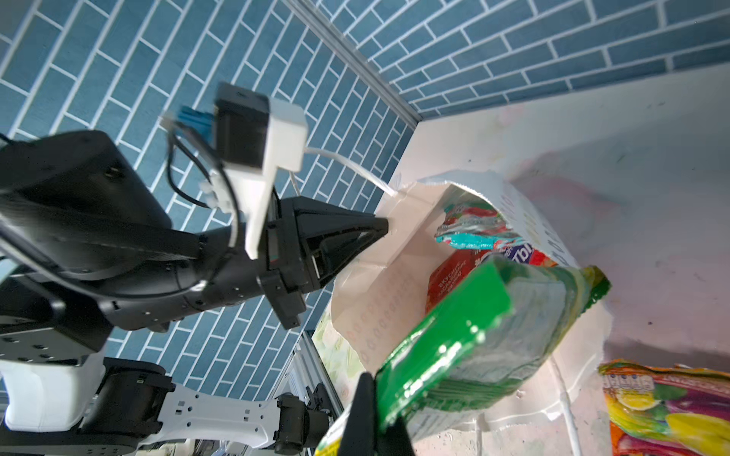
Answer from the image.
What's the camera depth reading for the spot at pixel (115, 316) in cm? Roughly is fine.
17 cm, roughly.
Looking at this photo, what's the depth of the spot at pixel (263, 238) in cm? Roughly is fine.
I'd estimate 18 cm.
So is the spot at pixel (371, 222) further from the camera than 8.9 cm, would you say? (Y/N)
Y
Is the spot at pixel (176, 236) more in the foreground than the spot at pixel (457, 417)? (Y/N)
N
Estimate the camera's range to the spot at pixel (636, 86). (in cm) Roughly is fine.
The spot at pixel (636, 86) sits about 37 cm away.
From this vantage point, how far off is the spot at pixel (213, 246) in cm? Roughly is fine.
Roughly 18 cm.
